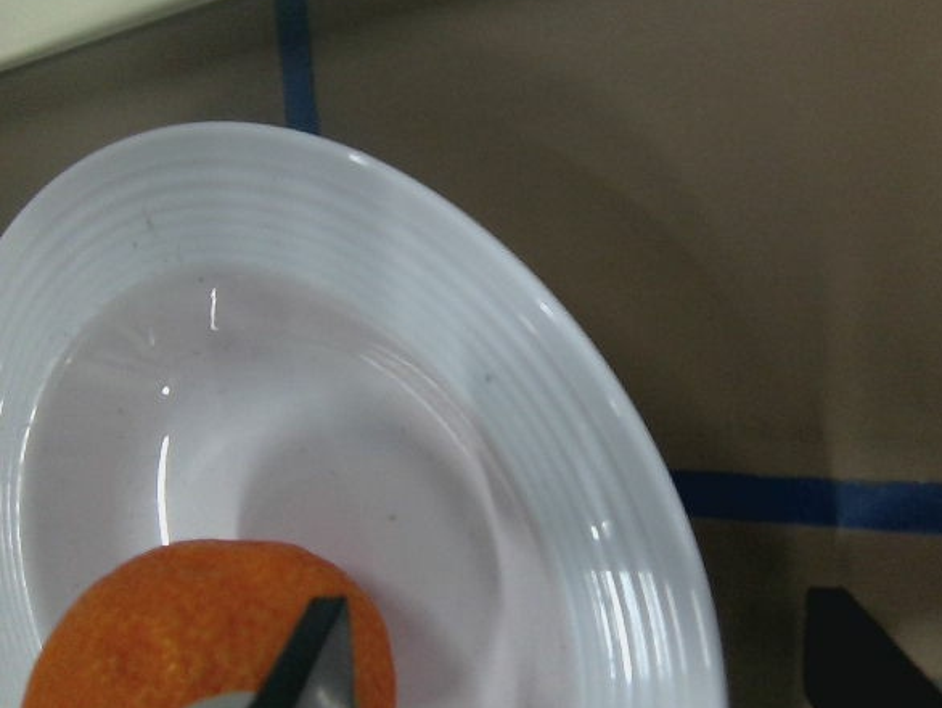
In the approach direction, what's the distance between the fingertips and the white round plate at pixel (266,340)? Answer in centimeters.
2.1
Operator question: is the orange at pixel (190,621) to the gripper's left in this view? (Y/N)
Y
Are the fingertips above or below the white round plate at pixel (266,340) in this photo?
below
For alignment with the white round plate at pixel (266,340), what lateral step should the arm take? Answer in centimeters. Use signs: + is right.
-7.1
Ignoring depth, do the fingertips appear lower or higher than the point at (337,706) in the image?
higher
